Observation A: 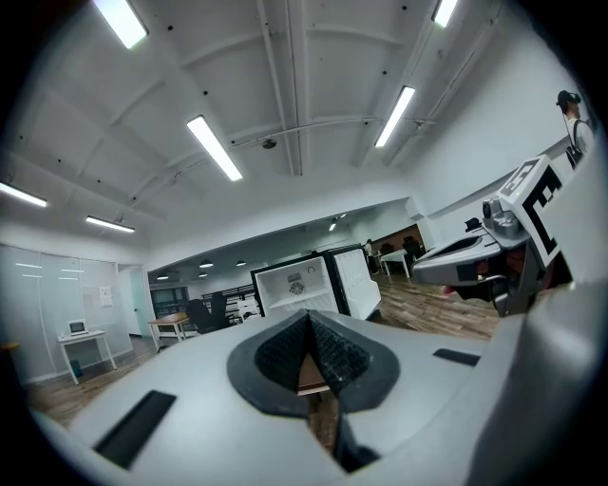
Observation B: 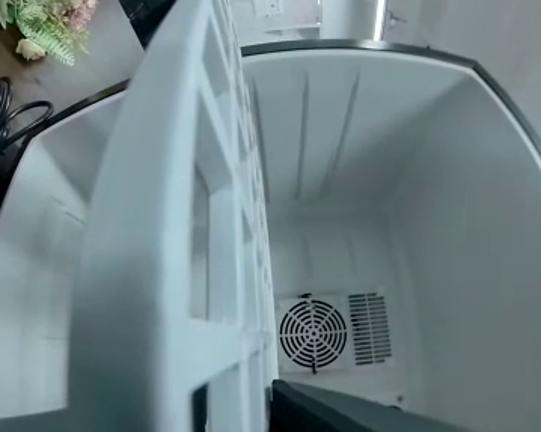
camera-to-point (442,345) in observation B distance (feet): 0.6
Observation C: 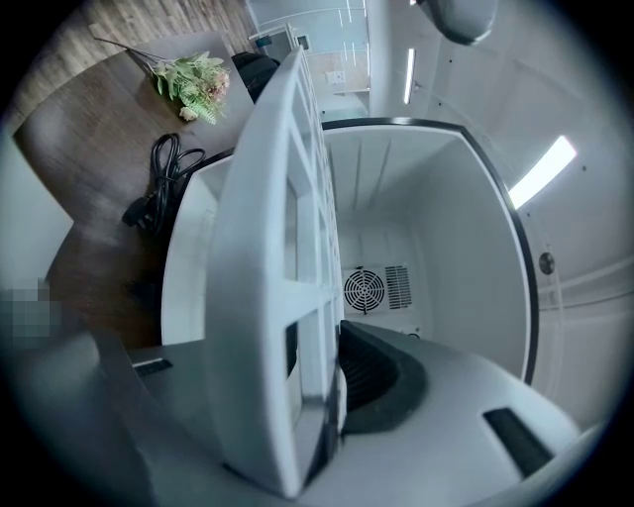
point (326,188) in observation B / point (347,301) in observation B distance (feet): 0.5
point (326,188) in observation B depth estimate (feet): 0.9
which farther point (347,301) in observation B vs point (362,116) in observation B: point (347,301) in observation B
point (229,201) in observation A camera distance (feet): 10.5
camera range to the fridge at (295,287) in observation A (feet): 2.9
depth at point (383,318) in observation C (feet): 0.9
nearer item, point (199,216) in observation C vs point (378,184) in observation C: point (199,216) in observation C
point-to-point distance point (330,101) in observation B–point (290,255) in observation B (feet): 0.6
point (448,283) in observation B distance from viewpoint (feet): 0.6
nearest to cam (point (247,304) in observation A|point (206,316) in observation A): point (206,316) in observation A
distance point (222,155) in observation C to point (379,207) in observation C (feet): 1.0
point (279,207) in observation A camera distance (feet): 10.7
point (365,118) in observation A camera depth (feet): 5.7
